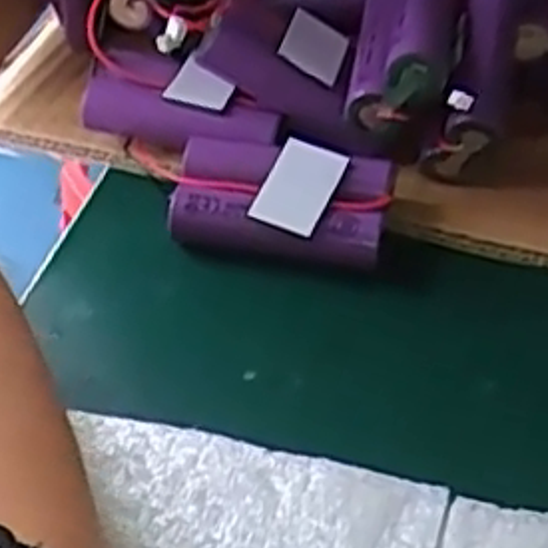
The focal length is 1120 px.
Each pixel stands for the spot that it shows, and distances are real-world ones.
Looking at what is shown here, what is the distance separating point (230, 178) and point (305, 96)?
0.121 ft

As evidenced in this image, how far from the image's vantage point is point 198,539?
0.850 feet

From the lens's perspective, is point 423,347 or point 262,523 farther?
point 423,347

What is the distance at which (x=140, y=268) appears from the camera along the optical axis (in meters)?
0.351

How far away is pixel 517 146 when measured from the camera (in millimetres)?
380

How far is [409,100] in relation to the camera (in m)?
0.339

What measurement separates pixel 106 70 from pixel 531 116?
0.143m

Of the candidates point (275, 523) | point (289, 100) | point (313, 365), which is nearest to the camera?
point (275, 523)

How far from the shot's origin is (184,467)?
0.905ft

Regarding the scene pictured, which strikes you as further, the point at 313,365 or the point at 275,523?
the point at 313,365

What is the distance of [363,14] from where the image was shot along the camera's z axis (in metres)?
0.387

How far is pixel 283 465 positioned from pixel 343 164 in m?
0.104

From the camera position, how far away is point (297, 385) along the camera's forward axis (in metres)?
0.318

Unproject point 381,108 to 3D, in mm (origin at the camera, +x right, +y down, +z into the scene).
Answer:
(32, -50, 345)

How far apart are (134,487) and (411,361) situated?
98mm

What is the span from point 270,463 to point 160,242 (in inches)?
4.01

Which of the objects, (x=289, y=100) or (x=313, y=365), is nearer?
(x=313, y=365)

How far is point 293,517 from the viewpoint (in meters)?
0.264

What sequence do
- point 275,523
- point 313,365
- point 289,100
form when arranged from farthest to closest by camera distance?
1. point 289,100
2. point 313,365
3. point 275,523

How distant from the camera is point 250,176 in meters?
0.352

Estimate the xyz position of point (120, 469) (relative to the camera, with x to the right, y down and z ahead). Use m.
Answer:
(-0.039, 0.049, 0.278)

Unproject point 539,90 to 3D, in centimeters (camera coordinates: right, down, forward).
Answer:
(8.8, -6.1, 38.1)
